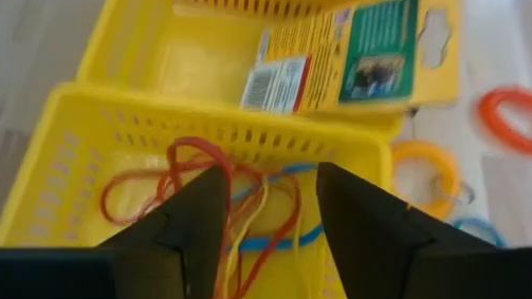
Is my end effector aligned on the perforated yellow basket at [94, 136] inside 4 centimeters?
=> No
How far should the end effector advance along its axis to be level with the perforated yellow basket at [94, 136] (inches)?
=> About 2.5 inches
